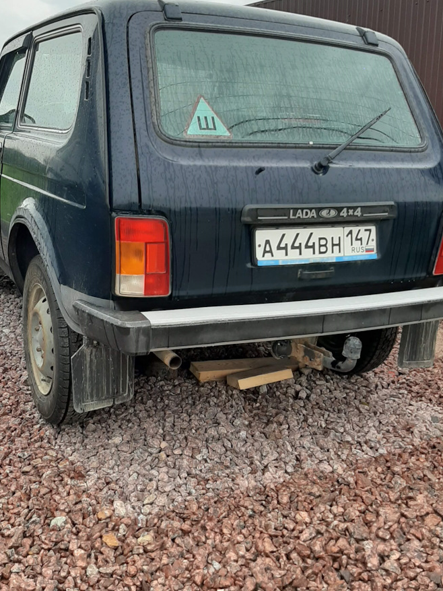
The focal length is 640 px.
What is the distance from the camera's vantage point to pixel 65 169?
8.41 ft

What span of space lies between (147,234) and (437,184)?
1412 mm

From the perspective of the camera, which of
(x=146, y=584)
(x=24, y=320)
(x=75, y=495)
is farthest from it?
(x=24, y=320)

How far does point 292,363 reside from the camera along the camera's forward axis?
3389 mm

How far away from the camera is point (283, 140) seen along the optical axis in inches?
103

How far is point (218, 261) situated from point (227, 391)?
1295mm

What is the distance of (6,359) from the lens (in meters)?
3.96

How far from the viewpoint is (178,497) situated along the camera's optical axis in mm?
2643

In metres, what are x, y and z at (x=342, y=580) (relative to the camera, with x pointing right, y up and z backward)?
(0.41, -0.96, -2.23)

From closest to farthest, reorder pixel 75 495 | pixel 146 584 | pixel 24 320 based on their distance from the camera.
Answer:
pixel 146 584 → pixel 75 495 → pixel 24 320

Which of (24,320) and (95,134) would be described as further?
(24,320)

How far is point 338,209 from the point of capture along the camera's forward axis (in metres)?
2.59

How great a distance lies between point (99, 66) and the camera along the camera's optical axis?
240 cm

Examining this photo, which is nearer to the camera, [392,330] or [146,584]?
[146,584]

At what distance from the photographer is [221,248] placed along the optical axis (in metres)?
2.41

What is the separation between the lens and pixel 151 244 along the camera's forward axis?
2286mm

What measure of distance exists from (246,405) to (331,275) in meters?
1.05

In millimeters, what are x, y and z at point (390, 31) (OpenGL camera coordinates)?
(1800, 2812, -6667)

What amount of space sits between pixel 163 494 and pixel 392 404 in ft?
4.87

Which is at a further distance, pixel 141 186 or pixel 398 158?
pixel 398 158

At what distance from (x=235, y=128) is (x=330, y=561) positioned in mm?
1660

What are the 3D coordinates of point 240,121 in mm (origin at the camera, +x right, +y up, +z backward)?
(78, 710, -2567)

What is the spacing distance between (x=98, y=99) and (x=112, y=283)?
705mm
